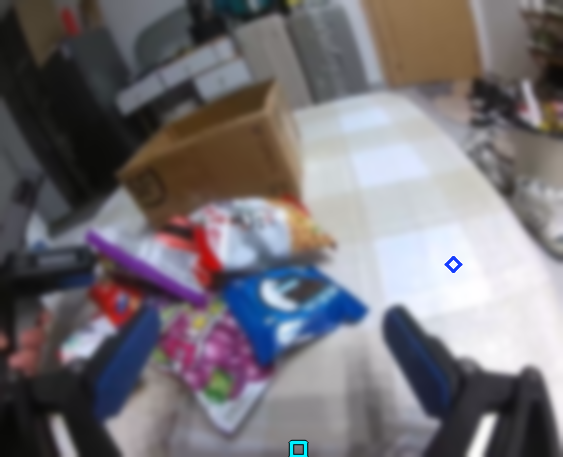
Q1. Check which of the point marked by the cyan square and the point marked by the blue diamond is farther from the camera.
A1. The point marked by the blue diamond lies farther out.

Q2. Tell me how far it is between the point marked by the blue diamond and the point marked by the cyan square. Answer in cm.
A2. Roughly 16.1 cm in a straight line.

